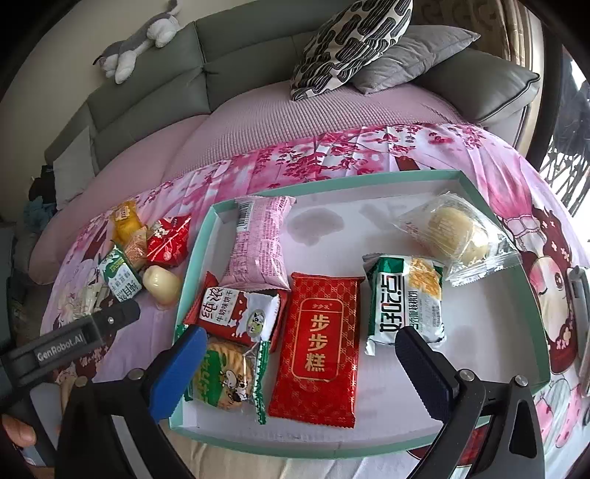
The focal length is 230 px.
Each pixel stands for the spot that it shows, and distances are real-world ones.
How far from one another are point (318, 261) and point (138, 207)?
1.255 ft

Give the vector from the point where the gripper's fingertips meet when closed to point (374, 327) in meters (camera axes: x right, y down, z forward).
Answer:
(0.046, 0.006, 0.005)

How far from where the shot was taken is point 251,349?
146 millimetres

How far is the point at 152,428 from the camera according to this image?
0.039 meters

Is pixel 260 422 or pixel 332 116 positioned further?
pixel 332 116

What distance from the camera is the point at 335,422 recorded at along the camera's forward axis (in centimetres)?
12.3

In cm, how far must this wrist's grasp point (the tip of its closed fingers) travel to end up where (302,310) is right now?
3.7

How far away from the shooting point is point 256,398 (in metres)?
0.136

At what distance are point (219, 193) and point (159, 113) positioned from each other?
34.38 inches

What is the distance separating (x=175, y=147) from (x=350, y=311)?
72.3 cm

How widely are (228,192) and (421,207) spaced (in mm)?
244

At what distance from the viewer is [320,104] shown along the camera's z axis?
1.301 feet

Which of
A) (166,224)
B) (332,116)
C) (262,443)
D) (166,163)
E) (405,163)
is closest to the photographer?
(262,443)

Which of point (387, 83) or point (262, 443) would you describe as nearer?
point (262, 443)

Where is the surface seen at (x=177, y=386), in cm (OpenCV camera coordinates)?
(-4.8, 5.0, 7.0)

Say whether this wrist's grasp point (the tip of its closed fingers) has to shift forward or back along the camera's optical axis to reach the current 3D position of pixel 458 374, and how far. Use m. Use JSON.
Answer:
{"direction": "back", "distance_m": 0.070}

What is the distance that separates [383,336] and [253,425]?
0.116 meters

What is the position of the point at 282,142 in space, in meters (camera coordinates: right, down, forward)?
(-0.029, -0.205, 0.358)

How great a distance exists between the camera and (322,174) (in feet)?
0.899

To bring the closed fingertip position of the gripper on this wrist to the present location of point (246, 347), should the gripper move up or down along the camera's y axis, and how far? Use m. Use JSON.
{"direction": "down", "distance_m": 0.025}

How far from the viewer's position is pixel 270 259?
0.587 ft

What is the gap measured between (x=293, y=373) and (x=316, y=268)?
0.093m

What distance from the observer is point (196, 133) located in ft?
1.695

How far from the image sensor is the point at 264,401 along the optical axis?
5.75 inches

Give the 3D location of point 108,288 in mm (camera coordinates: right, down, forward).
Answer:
(-294, 44, 257)

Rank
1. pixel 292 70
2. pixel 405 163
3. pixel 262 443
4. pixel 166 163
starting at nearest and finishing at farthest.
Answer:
pixel 262 443 < pixel 405 163 < pixel 166 163 < pixel 292 70

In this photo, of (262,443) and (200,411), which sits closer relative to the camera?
(262,443)
